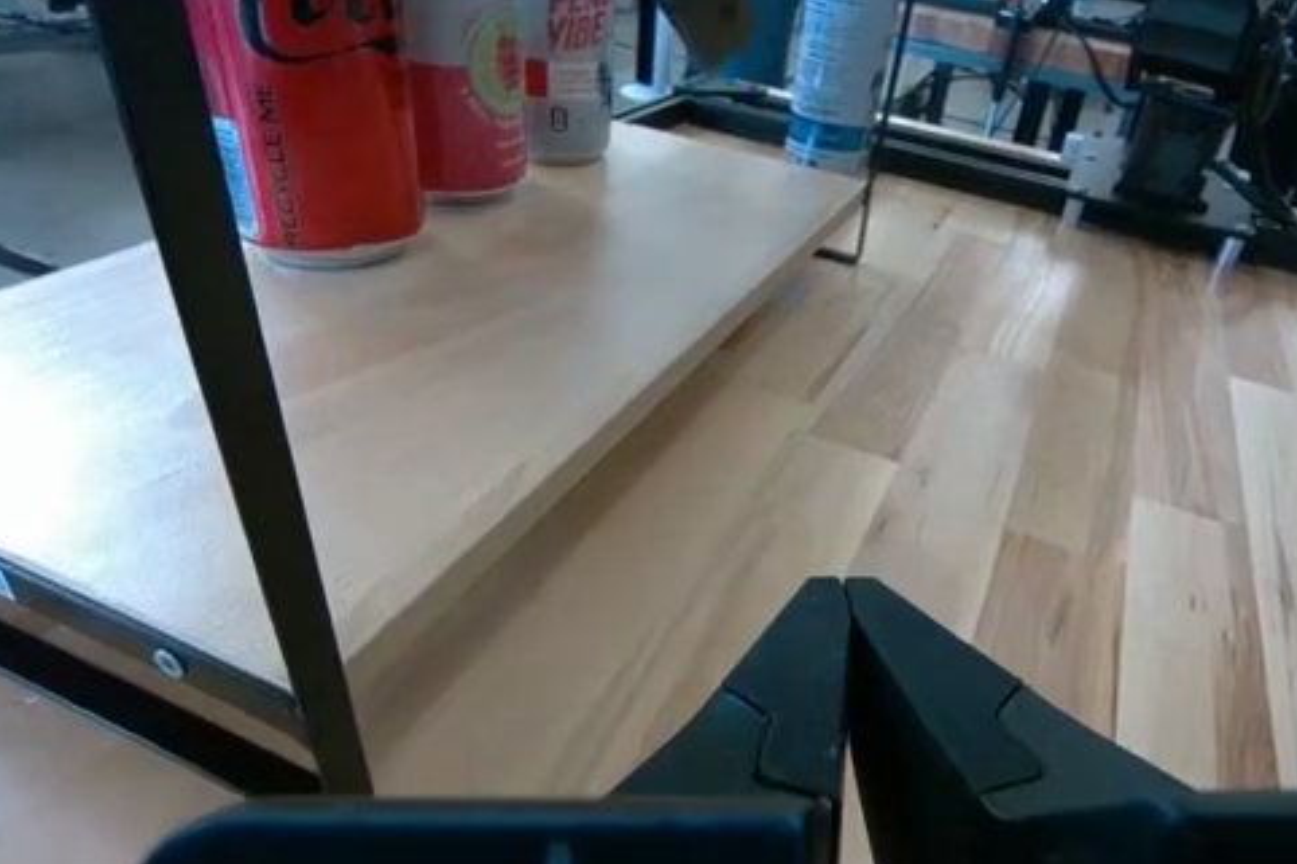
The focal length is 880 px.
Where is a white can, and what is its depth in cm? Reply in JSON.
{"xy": [843, 47], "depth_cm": 54.1}
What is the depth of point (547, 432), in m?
0.247
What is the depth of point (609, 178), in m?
0.423
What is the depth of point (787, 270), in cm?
37.9
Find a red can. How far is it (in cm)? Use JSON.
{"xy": [297, 33], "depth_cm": 26.0}
